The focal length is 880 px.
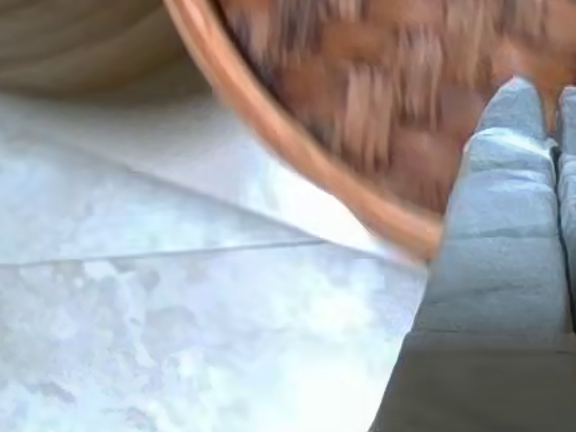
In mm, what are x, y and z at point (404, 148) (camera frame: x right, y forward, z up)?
(32, 237, 18)

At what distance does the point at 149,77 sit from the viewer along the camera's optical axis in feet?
1.650

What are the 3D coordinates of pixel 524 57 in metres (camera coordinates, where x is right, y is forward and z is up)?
(0.064, 0.231, 0.043)

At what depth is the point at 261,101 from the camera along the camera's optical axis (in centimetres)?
23.8

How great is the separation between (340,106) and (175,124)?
26.8 centimetres

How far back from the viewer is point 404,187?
0.774 feet

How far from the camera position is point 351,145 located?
9.46 inches

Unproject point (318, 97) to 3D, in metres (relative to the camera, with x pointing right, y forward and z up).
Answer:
(0.009, 0.244, 0.033)

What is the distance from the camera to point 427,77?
23.8 centimetres

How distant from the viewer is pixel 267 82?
0.809 feet

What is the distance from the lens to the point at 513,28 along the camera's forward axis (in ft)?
0.762

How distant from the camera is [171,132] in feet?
1.641

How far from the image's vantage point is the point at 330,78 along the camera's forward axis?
244 millimetres
